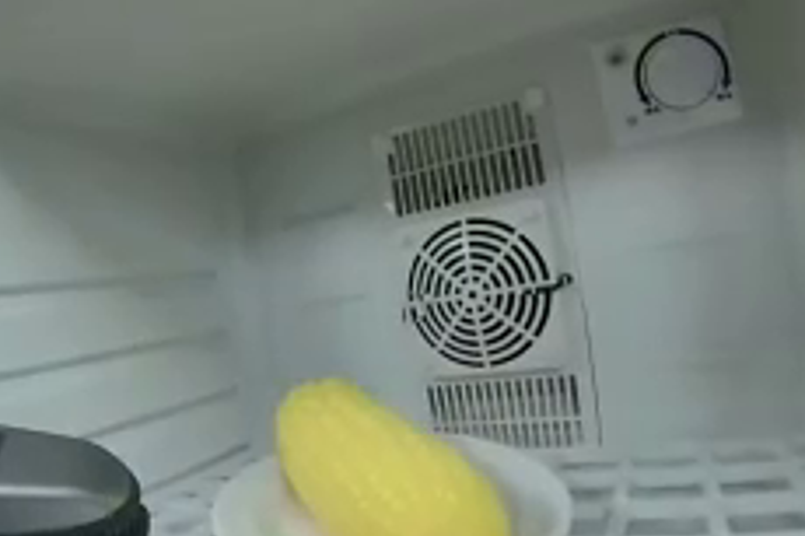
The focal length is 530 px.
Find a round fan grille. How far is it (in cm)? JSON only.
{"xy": [477, 285], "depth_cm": 28.6}
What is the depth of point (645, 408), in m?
0.255
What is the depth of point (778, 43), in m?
0.196
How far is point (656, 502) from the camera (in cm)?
18.2
